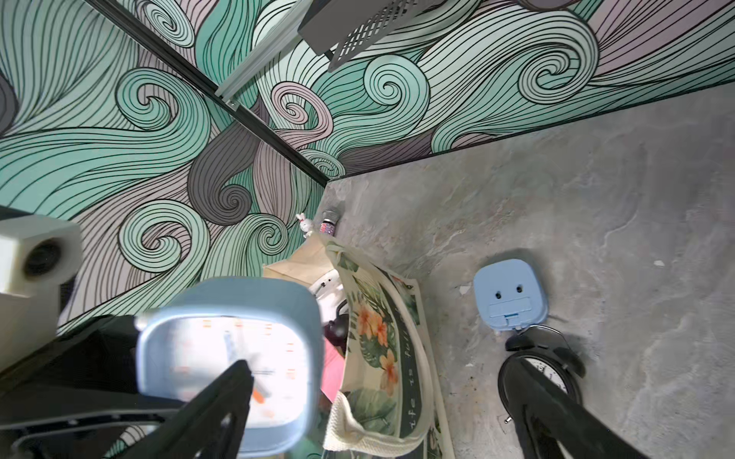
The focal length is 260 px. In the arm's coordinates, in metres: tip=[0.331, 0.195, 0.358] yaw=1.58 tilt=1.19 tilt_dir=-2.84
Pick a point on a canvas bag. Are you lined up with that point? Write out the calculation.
Canvas bag: pixel (381, 415)
Spot straight below the gripper: (538, 414)
Offset right in the picture ≈ -0.109 m
Offset up in the picture ≈ -0.005 m
Picture right, in the arm's axes = (cos(yaw), sin(yaw)) = (cos(1.58), sin(1.58)) = (-0.009, 1.000)
Picture up, in the arm's axes = (-sin(yaw), cos(yaw)) = (-1.000, -0.009)
Move = offset right × picture right + offset up × picture up = -0.109 × (-0.009, 1.000) + (-0.005) × (-1.000, -0.009) = (0.006, -0.109) m
Target = tip + move = (0.331, 0.195) + (0.006, -0.109) = (0.337, 0.086) m
Length of the move = √(0.006² + (-0.109)²) = 0.109 m
Lined up (within 0.02 m)? 0.109 ≥ 0.02, so no
